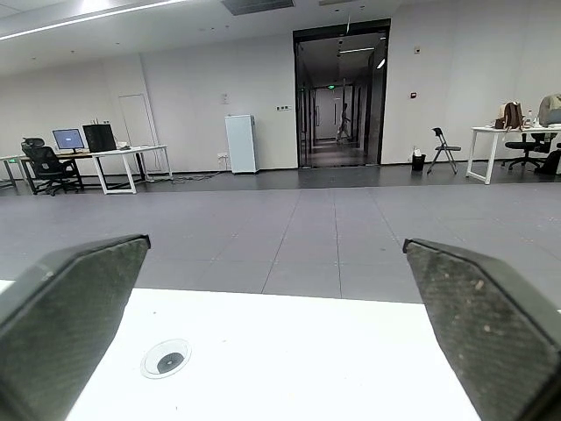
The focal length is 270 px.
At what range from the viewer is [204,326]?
0.355m

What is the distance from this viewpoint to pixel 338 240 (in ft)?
6.866

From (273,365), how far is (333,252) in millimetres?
1668

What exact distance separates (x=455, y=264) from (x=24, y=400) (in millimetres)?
104

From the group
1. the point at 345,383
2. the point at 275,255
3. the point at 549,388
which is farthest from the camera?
the point at 275,255

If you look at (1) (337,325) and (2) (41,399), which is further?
(1) (337,325)

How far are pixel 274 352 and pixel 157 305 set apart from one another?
20.6 centimetres

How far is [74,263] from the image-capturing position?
64 millimetres

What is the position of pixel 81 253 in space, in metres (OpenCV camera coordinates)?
(-0.050, 0.007, 0.068)

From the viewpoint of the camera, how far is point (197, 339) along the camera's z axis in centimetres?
33.6

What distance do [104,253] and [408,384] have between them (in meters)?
0.304

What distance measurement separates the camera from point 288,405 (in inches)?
10.08

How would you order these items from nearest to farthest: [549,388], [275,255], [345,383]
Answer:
[549,388] < [345,383] < [275,255]

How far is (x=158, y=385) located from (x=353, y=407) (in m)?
0.202

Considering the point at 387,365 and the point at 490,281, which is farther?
the point at 387,365

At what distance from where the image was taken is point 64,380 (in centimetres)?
6.2

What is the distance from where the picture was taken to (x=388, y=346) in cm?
31.1

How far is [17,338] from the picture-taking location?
0.166 ft

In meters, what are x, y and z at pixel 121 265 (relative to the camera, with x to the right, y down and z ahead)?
(-0.049, 0.012, 0.084)

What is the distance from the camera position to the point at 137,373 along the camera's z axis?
0.301 metres

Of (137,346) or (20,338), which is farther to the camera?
(137,346)

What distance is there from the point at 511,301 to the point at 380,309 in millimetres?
344

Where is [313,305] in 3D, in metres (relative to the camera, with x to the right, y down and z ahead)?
(0.050, 0.115, 0.383)
